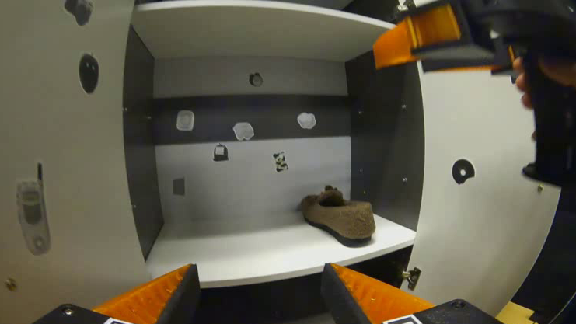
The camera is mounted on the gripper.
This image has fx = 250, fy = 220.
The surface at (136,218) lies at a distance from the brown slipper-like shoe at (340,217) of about 325 mm.
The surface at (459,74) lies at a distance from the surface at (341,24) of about 223 mm.
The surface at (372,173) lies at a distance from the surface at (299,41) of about 373 mm.
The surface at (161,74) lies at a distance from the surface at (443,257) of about 690 mm.
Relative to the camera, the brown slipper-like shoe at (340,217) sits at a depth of 403 mm.
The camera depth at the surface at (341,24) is 373 mm.
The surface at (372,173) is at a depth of 567 mm.
